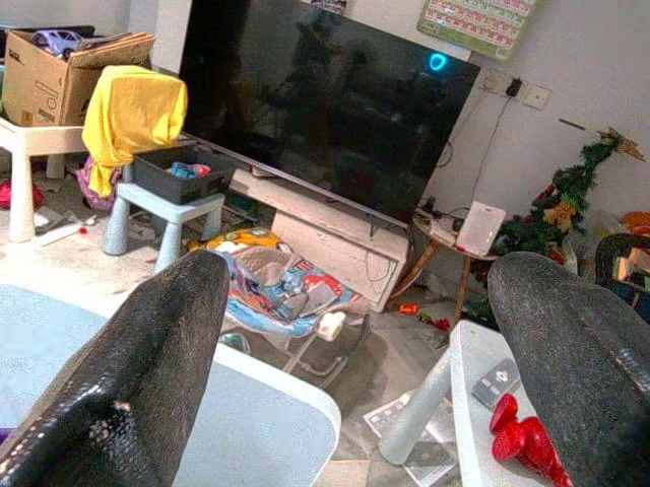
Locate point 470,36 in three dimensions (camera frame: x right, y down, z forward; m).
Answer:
(0.565, -0.797, 1.555)

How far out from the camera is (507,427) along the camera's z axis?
1.891 feet

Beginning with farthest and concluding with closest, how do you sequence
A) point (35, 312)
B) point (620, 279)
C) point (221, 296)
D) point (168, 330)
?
1. point (620, 279)
2. point (35, 312)
3. point (221, 296)
4. point (168, 330)

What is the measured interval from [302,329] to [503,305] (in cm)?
87.3

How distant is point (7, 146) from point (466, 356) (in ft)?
4.54

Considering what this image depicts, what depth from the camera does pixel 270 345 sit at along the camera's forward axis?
4.231 ft

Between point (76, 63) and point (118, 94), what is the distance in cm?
15.3

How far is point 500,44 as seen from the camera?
1.55 meters

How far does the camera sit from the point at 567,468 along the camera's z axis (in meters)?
0.07

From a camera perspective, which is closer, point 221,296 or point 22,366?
point 221,296

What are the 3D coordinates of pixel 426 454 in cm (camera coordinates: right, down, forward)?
(28.0, 58.1, 111.6)

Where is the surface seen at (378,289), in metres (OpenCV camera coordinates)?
(0.214, 0.187, 1.611)

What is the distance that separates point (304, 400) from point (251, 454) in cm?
7.9

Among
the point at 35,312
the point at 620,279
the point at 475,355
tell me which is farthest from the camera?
the point at 620,279

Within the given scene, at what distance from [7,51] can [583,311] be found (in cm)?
164.5

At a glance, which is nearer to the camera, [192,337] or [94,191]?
[192,337]

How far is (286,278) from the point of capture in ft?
4.40

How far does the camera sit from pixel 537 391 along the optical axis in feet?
0.27

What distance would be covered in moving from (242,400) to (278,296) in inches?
36.00

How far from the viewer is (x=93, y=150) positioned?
1.24 metres

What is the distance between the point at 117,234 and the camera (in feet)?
4.57

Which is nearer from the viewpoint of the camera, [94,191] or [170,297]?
[170,297]

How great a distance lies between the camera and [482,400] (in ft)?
2.23
